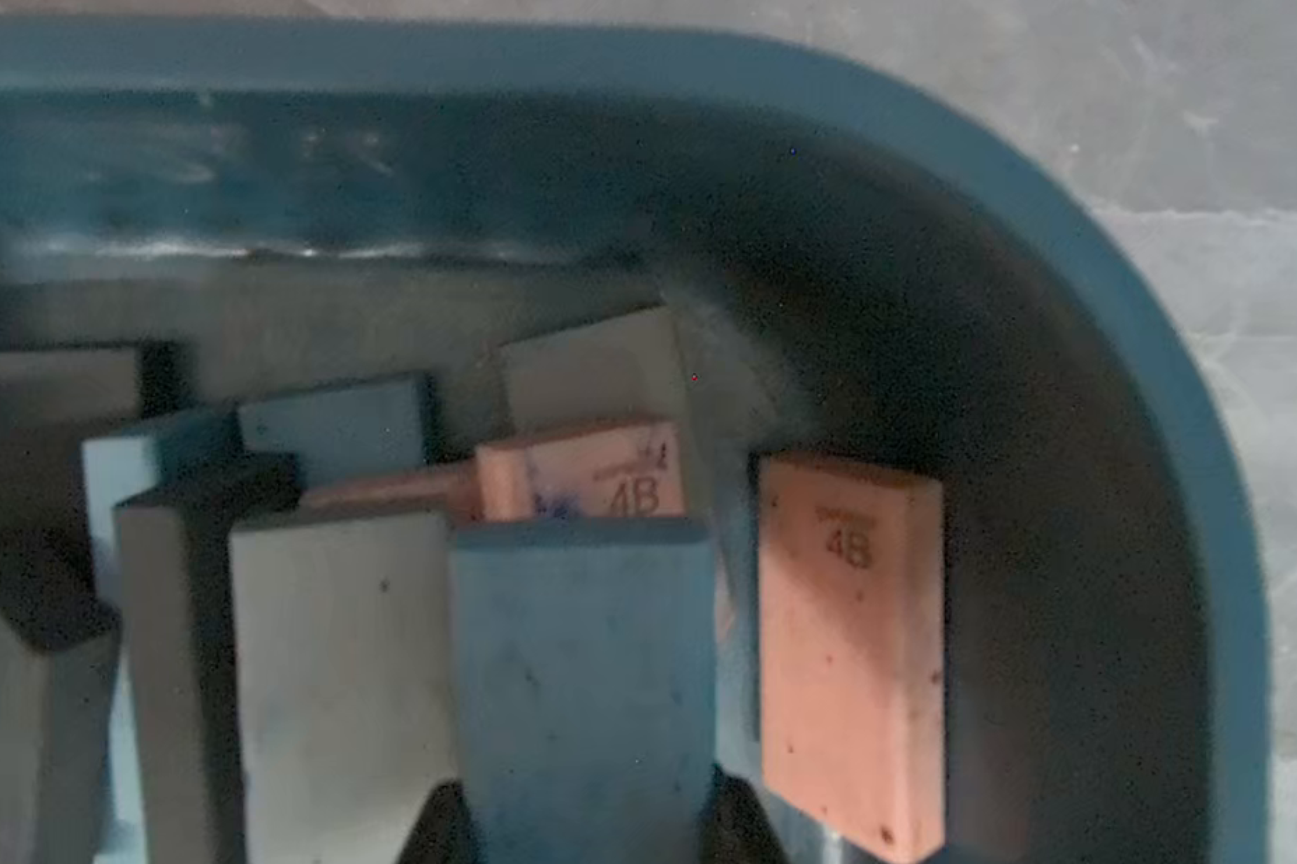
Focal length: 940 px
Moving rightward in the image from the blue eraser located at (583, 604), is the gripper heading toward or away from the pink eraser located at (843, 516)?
Toward
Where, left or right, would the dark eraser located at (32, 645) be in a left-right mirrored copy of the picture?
Right
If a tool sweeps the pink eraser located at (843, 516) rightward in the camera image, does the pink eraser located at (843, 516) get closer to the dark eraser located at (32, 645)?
No
